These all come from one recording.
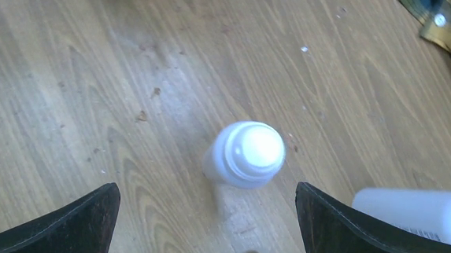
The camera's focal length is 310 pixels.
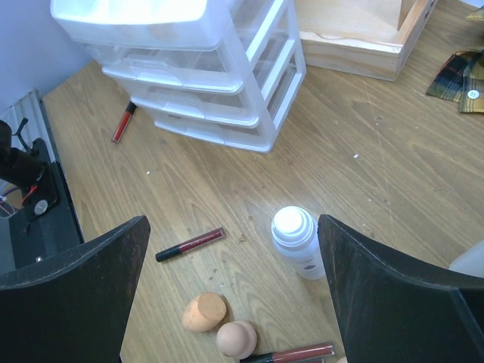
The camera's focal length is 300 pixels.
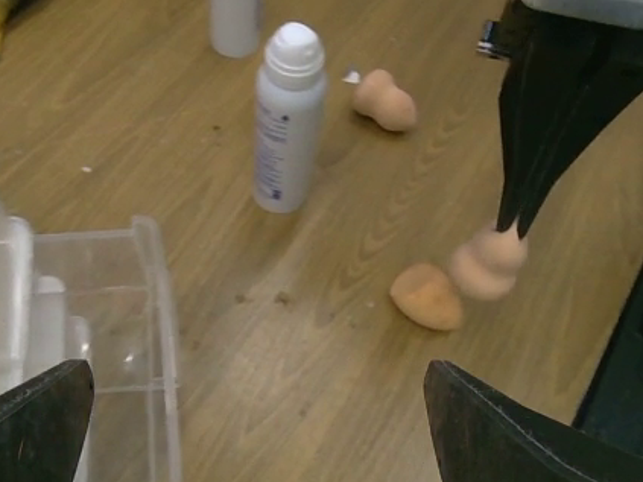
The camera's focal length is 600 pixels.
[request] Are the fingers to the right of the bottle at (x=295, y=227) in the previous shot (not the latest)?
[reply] No.
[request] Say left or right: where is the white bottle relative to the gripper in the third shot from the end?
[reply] Right.
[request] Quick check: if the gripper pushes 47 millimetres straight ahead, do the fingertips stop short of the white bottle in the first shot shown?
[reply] No.
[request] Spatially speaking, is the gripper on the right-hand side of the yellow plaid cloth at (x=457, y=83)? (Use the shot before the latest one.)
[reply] No.
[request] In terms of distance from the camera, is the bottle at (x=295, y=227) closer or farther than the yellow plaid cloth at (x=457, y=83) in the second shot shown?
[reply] Closer.
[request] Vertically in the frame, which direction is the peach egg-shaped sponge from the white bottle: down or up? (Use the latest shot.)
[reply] Down.
